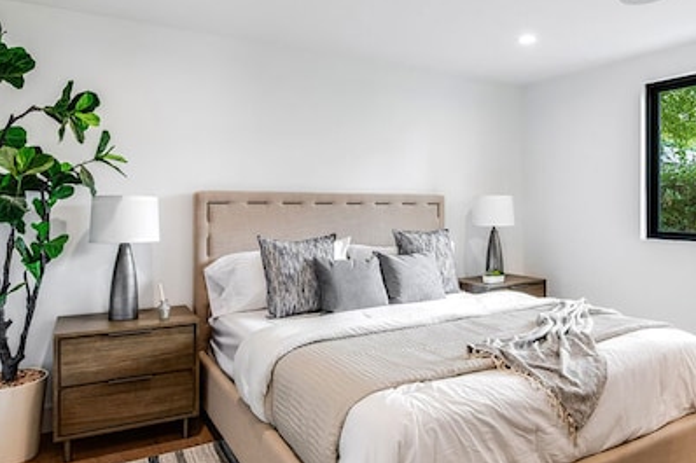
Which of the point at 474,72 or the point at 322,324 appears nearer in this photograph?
the point at 322,324

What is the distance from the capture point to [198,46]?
142 inches

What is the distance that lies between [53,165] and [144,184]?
637 mm

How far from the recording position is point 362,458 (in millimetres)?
1657

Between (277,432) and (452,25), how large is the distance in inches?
102

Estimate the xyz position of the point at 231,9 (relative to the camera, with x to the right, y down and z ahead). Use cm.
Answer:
(-68, -132, 316)

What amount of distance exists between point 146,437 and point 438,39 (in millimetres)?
3099

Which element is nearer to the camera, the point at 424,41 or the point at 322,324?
the point at 322,324

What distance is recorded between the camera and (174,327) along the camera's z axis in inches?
122

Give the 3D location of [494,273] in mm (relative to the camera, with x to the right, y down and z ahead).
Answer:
(1260, 351, 4540)

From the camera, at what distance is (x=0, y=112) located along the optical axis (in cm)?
318

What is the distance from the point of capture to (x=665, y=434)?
2167 mm

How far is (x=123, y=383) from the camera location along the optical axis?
3.01 metres

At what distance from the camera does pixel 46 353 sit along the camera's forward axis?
333 centimetres

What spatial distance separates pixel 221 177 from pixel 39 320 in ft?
4.39

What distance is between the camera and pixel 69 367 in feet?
9.50

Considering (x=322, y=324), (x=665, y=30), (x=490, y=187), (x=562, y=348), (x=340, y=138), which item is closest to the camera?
(x=562, y=348)

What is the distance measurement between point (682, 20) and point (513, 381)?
265 centimetres

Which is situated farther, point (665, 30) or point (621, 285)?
point (621, 285)

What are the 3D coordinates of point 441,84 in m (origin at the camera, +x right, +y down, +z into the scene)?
(0.83, -1.29, 4.58)

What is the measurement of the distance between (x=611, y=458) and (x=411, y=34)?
108 inches

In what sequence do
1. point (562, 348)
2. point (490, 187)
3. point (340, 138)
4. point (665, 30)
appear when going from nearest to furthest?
point (562, 348) → point (665, 30) → point (340, 138) → point (490, 187)

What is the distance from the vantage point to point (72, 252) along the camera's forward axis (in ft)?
10.9
